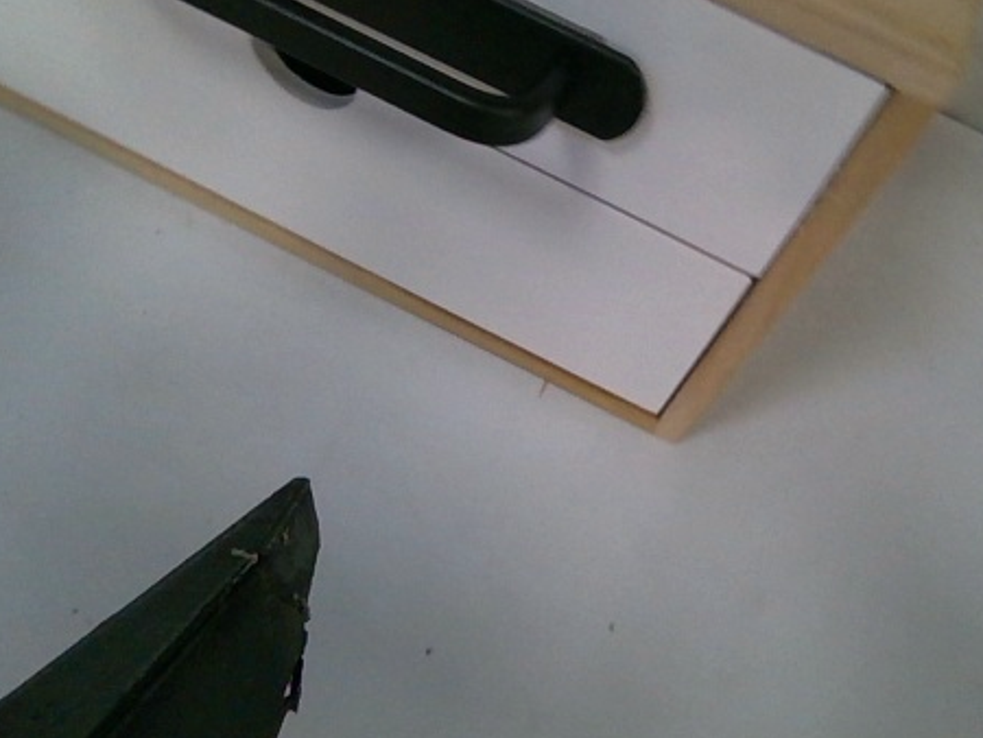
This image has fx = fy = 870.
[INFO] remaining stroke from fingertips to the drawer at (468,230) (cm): 20.6
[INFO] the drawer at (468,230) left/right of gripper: left
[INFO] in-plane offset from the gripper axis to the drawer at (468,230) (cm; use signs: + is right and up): (-5.1, -6.2)
